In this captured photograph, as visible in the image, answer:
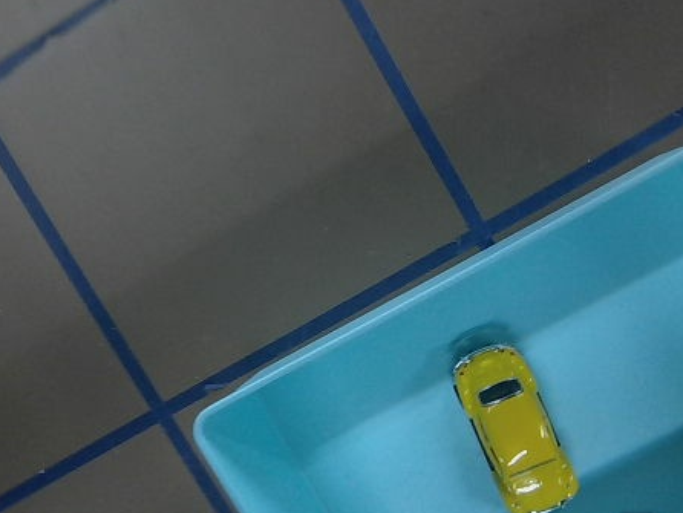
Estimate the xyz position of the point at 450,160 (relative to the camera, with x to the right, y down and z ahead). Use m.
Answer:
(0.068, -0.059, 0.438)

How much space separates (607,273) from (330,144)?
0.19 metres

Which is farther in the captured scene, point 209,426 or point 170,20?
point 170,20

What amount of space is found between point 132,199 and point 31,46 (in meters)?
0.12

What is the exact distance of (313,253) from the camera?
1.475ft

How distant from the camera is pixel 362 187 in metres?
0.44

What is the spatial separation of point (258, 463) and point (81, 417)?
141 millimetres

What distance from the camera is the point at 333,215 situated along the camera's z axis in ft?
1.47

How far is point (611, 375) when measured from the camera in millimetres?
438

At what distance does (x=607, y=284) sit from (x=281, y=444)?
0.23 metres

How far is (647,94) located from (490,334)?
0.17 m

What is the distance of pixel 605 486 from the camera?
44.4 centimetres

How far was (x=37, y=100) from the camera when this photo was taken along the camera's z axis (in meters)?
0.46

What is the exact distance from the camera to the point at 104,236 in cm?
46.0

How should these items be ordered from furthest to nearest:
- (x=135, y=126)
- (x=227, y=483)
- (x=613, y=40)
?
(x=135, y=126)
(x=613, y=40)
(x=227, y=483)

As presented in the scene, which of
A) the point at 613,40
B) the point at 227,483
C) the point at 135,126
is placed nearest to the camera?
the point at 227,483

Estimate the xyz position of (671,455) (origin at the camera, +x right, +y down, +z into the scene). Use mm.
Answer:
(207, 125, 439)

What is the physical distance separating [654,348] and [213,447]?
273 millimetres

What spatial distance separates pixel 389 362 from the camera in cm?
44.9

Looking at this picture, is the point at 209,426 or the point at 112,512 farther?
the point at 112,512

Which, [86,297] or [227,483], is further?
[86,297]

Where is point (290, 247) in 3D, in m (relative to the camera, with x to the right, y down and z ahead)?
(-0.033, -0.006, 0.451)

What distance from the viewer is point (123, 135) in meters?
0.45
